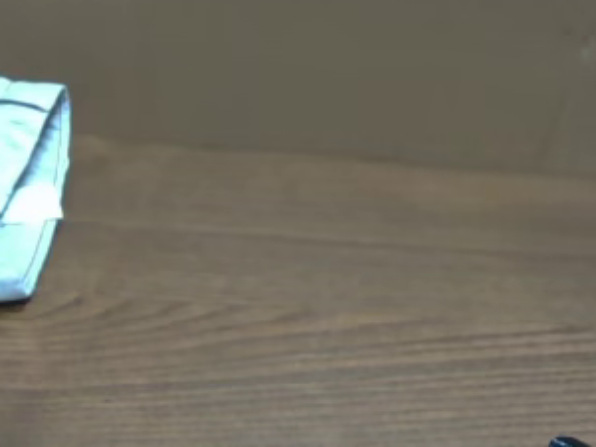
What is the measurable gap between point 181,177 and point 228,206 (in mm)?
61

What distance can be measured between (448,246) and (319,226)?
101 mm

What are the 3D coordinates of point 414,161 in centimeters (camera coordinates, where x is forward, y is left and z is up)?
(64.9, -11.3, 6.1)

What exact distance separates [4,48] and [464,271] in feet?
1.389

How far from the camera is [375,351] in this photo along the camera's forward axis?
0.386 meters

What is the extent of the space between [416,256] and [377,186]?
0.379 ft

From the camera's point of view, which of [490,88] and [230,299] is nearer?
[230,299]

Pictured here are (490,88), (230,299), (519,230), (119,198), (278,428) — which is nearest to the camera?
(278,428)

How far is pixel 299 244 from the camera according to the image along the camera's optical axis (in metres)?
0.480

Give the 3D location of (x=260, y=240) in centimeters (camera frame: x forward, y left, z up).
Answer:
(47.4, 2.9, -1.2)

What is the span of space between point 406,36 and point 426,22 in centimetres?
2.0

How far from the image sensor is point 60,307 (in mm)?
370

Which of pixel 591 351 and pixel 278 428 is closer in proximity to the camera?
pixel 278 428

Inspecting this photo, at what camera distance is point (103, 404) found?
0.313 meters

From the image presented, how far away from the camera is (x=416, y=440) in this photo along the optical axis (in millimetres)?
330

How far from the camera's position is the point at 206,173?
560mm

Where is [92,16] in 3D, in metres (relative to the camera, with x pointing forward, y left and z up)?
(0.536, 0.176, 0.176)

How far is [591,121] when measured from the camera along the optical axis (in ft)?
2.152

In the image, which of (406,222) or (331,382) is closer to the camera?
(331,382)

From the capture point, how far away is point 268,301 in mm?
411

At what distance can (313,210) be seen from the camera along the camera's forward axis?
20.77 inches

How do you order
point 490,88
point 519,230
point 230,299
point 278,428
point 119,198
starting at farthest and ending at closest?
1. point 490,88
2. point 519,230
3. point 119,198
4. point 230,299
5. point 278,428

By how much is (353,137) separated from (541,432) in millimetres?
346
